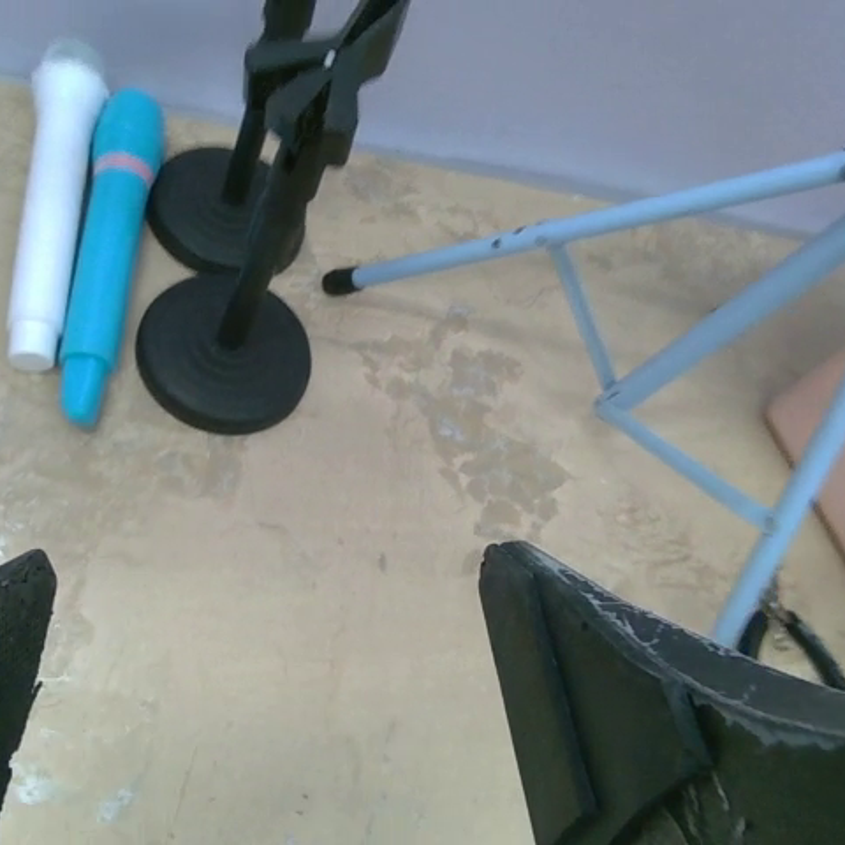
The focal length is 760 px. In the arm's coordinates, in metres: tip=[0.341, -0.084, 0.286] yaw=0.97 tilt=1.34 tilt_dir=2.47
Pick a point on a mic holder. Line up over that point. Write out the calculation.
Mic holder: pixel (222, 335)
Where the gripper would land: (138, 729)
Gap right in the picture ≈ 0.021 m
Gap up in the picture ≈ 0.217 m
Picture right, in the arm's axes = (cos(yaw), sin(yaw)) = (cos(0.97), sin(0.97)) = (0.565, 0.825)
Picture up, in the arm's axes = (-sin(yaw), cos(yaw)) = (-0.825, 0.565)
Move = gap right × picture right + gap up × picture up = 0.021 × (0.565, 0.825) + 0.217 × (-0.825, 0.565) = (-0.167, 0.140) m
Goal = tip + move = (0.341, -0.084) + (-0.167, 0.140) = (0.174, 0.056) m
Distance to move = √((-0.167)² + 0.140²) = 0.218 m
Lined up before the move (within 0.02 m)? 0.218 ≥ 0.02, so no
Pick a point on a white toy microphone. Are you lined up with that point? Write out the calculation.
White toy microphone: pixel (73, 92)
Where the gripper would land: (138, 729)
Gap right in the picture ≈ -0.089 m
Gap up in the picture ≈ 0.368 m
Picture right, in the arm's axes = (cos(yaw), sin(yaw)) = (cos(0.97), sin(0.97)) = (0.565, 0.825)
Picture up, in the arm's axes = (-sin(yaw), cos(yaw)) = (-0.825, 0.565)
Move = gap right × picture right + gap up × picture up = -0.089 × (0.565, 0.825) + 0.368 × (-0.825, 0.565) = (-0.354, 0.134) m
Goal = tip + move = (0.341, -0.084) + (-0.354, 0.134) = (-0.013, 0.050) m
Distance to move = √((-0.354)² + 0.134²) = 0.379 m
Lined up (within 0.02 m)? 0.379 ≥ 0.02, so no
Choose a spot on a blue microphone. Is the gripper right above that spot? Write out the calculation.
Blue microphone: pixel (129, 124)
Where the gripper would land: (138, 729)
Gap right in the picture ≈ -0.052 m
Gap up in the picture ≈ 0.355 m
Picture right, in the arm's axes = (cos(yaw), sin(yaw)) = (cos(0.97), sin(0.97)) = (0.565, 0.825)
Picture up, in the arm's axes = (-sin(yaw), cos(yaw)) = (-0.825, 0.565)
Move = gap right × picture right + gap up × picture up = -0.052 × (0.565, 0.825) + 0.355 × (-0.825, 0.565) = (-0.322, 0.158) m
Goal = tip + move = (0.341, -0.084) + (-0.322, 0.158) = (0.019, 0.074) m
Distance to move = √((-0.322)² + 0.158²) = 0.359 m
Lined up (within 0.02 m)? 0.359 ≥ 0.02, so no
